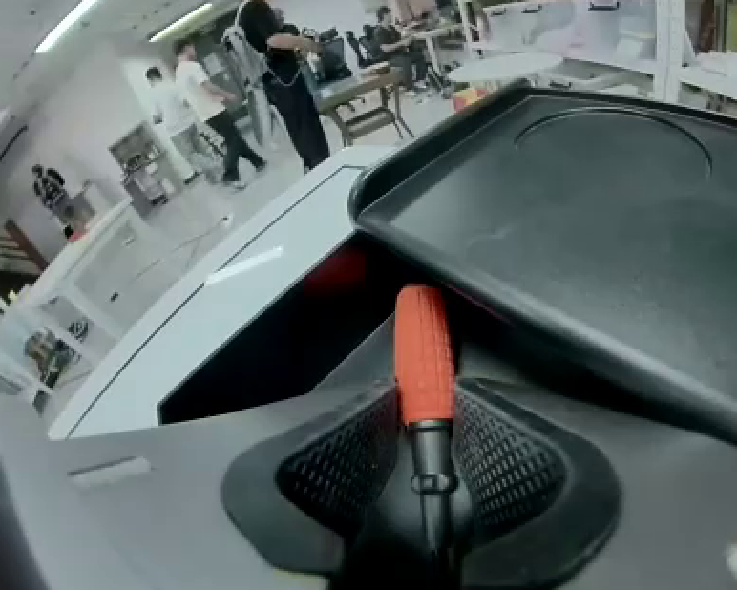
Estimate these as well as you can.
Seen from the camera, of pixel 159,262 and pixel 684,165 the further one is pixel 159,262.
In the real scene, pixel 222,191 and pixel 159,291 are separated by 159 centimetres, point to point.
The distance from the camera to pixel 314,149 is 204 centimetres.
